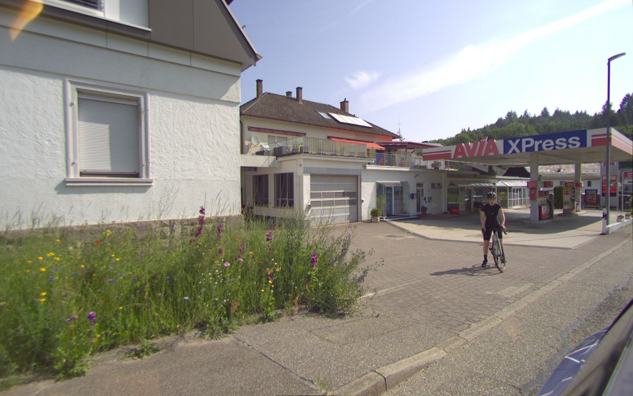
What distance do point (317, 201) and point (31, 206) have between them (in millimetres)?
15042

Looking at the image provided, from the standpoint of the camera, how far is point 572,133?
1842cm

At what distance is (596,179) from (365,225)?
69.0 meters

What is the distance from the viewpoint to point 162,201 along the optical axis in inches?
264

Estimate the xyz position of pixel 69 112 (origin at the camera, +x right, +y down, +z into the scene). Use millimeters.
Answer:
(-4284, -1385, 5768)

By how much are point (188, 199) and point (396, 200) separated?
20.6m

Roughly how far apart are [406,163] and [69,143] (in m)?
25.5

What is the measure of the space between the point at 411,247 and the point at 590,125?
14.4 meters

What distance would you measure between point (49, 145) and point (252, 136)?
60.2ft

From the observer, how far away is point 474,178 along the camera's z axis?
32.0m

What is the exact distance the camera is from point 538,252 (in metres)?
9.17

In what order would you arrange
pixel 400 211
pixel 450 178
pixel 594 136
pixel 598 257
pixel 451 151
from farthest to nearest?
pixel 450 178, pixel 400 211, pixel 451 151, pixel 594 136, pixel 598 257

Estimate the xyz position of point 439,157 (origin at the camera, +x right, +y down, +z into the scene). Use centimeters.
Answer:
(953, -266, 2452)

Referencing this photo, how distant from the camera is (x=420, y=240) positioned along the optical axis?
13.3 m

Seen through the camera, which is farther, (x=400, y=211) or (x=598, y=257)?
(x=400, y=211)

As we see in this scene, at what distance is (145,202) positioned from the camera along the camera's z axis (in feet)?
21.4

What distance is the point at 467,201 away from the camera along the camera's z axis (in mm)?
29305

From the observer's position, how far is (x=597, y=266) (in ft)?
23.9

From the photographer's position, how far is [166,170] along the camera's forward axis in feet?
22.2

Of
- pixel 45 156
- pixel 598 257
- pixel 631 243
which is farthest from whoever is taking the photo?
pixel 631 243

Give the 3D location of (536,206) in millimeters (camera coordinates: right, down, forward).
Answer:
(14968, 802, 21874)

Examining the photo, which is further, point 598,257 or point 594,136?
point 594,136
